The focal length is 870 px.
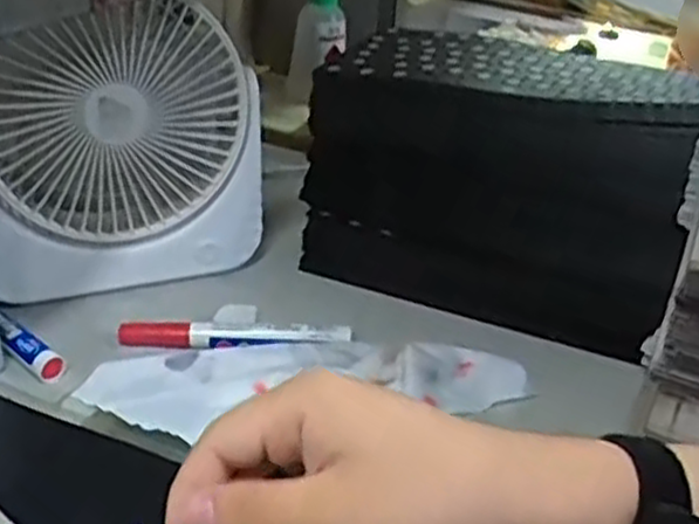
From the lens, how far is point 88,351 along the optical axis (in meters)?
0.53

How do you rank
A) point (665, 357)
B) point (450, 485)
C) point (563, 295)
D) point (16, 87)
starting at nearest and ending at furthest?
point (450, 485), point (665, 357), point (16, 87), point (563, 295)

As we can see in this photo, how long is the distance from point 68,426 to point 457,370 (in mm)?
226

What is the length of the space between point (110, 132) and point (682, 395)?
357 millimetres

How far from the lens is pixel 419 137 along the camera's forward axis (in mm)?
547

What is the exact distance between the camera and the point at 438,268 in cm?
58.0

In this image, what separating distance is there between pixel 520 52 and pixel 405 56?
0.255ft

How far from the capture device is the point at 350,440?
29.9cm

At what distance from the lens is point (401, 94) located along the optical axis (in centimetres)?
54.7

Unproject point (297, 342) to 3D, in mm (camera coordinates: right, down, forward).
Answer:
(-31, 49, 527)

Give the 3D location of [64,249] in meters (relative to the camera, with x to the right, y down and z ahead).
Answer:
(-0.182, -0.008, 0.554)

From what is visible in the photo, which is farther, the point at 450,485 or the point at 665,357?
the point at 665,357

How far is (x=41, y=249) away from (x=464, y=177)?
0.889ft

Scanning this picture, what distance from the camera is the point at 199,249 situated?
59.4 cm

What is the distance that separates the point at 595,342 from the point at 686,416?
0.420ft

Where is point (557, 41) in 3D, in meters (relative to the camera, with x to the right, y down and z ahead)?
(0.359, -0.380, 1.497)

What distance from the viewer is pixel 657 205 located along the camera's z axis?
0.53 metres

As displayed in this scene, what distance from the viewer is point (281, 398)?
31.6 centimetres

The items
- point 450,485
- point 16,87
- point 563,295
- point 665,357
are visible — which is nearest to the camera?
point 450,485

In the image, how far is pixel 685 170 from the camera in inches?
19.81

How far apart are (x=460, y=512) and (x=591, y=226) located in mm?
292

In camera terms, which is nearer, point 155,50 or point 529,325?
point 155,50

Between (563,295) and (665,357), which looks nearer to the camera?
(665,357)
